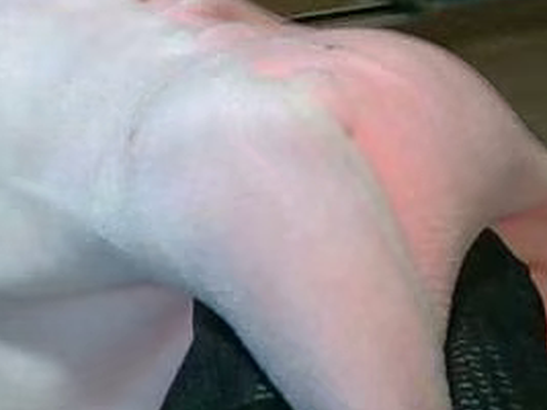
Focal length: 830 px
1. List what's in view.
pale pink and white folded form, black textured material, brown background
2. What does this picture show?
A blurry close-up of a smooth, rounded, pale pink and whitish form with folds, in front of black textured material and a brownish background.
3. Say the depth of the surface at (531, 324). [millimetres] Number only.
67
4. Is the point near (304, 199) out past 40mm from the camera? True or false?
True.
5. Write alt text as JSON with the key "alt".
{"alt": "Close-up of a soft-looking pale pink and white form with curved folds, with black textured areas below"}
